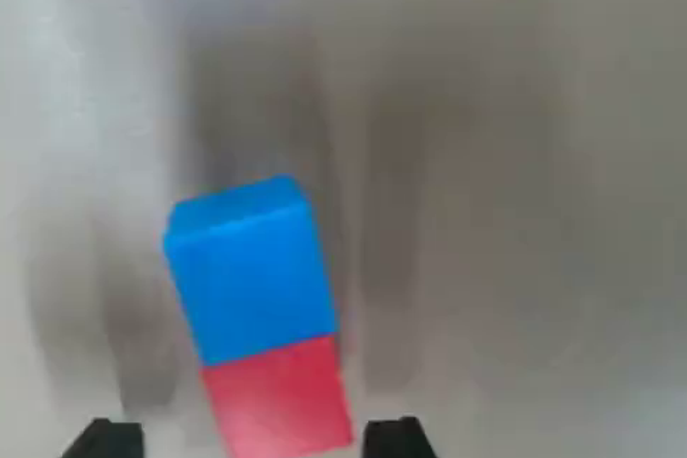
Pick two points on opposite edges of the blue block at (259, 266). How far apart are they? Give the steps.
True size ≈ 3.4 cm
Endpoints: (179, 289), (320, 250)
Apparent size = sqrt((320 - 179)^2 + (289 - 250)^2) = 146 px
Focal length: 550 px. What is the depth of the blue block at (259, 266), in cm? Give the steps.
Depth = focal length * true size / apparent size = 550 * 3.4 / 146 = 12.8 cm
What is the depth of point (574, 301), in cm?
18.3
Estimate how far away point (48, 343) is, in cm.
17.1
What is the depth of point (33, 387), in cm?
17.6
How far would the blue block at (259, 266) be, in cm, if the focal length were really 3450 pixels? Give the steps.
Depth = focal length * true size / apparent size = 3450 * 3.4 / 146 = 80.3 cm
